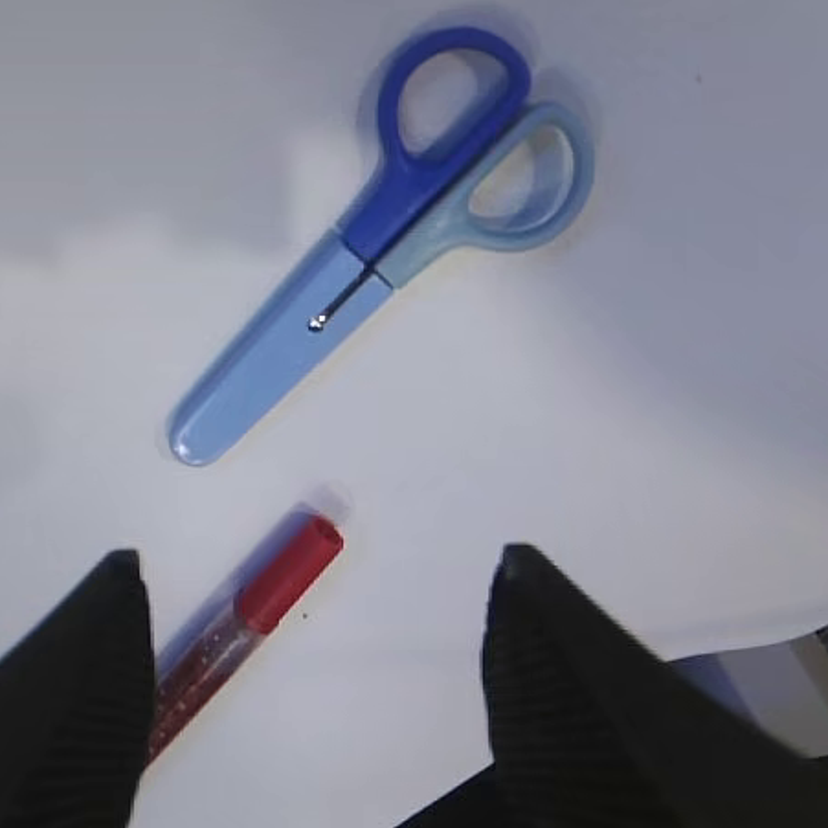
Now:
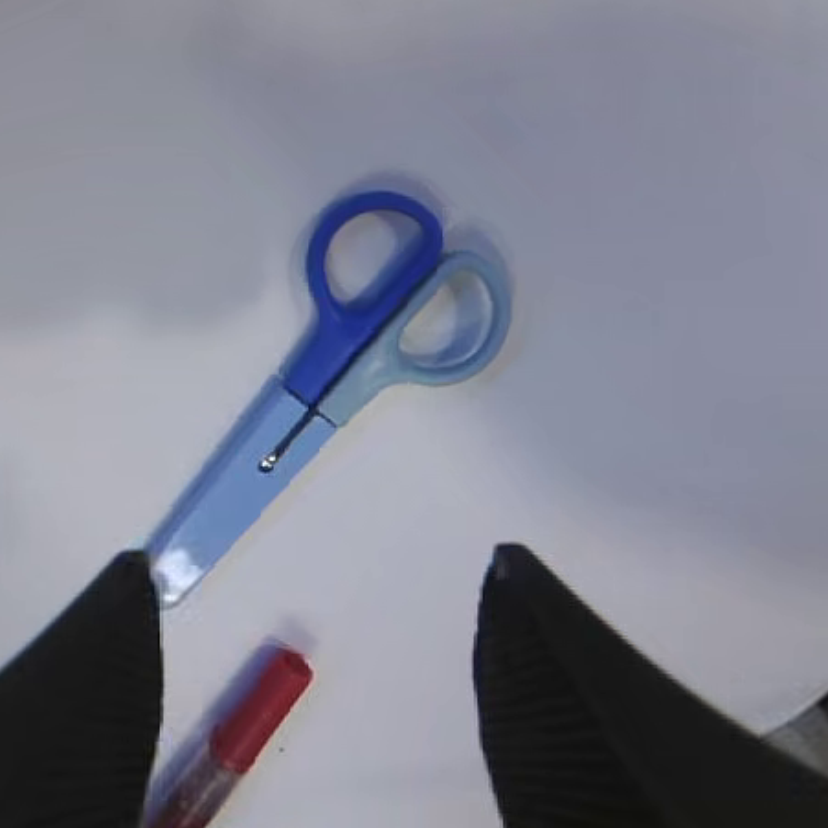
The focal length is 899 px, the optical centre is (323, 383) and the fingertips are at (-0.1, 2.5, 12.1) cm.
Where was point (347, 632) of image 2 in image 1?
[383, 503]
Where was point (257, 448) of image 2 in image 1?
[308, 306]
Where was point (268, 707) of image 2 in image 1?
[295, 574]
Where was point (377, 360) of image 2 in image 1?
[443, 220]
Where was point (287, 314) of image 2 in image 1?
[352, 161]
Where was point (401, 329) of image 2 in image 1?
[471, 189]
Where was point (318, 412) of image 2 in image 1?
[375, 271]
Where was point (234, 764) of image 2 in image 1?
[257, 625]
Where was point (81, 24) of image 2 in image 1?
out of view
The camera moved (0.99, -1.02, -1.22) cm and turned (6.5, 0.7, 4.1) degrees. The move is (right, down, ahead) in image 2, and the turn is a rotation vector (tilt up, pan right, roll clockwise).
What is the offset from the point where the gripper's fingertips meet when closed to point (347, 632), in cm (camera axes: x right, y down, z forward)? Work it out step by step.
Same point in image 1: (383, 503)
Lens distortion: small
With the camera's turn undone = (383, 503) rotated by (-6.5, -0.7, -4.1) degrees = (385, 604)
Disparity in x = 385 - 347 = 38 px
Pixels from centre = 385 - 323 = 62 px
Depth = (focal length × move right - pixels from centre × move ahead) / disparity = (899 × 0.99 - 62 × (-1.22)) / 38 = (890.01 - (-75.64)) / 38 = 965.65 / 38 = 25.4 cm
Right of the camera = (x - centre x) × depth / focal length = (347 - 323) × 25.4 / 899 = 0.7 cm
Down from the camera = (y - centre y) × depth / focal length = (632 - 383) × 25.4 / 899 = 7.0 cm
Offset = (right, down, depth) - fingertips = (0.7, 7.0, 25.4) - (-0.1, 2.5, 12.1) = (0.8, 4.5, 13.3) cm
Is that point where the fingertips would close? no
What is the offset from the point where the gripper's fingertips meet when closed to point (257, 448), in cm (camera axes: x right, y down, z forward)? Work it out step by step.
Same point in image 1: (308, 306)
Lens distortion: small
With the camera's turn undone = (308, 306) rotated by (-6.5, -0.7, -4.1) degrees = (295, 410)
Disparity in x = 295 - 257 = 38 px
Pixels from centre = 295 - 323 = -28 px
Depth = (focal length × move right - pixels from centre × move ahead) / disparity = (899 × 0.99 - (-28) × (-1.22)) / 38 = (890.01 - 34.16) / 38 = 855.85 / 38 = 22.5 cm
Right of the camera = (x - centre x) × depth / focal length = (257 - 323) × 22.5 / 899 = -1.7 cm
Down from the camera = (y - centre y) × depth / focal length = (448 - 383) × 22.5 / 899 = 1.6 cm
Offset = (right, down, depth) - fingertips = (-1.7, 1.6, 22.5) - (-0.1, 2.5, 12.1) = (-1.6, -0.9, 10.4) cm
Is that point where the fingertips would close? no
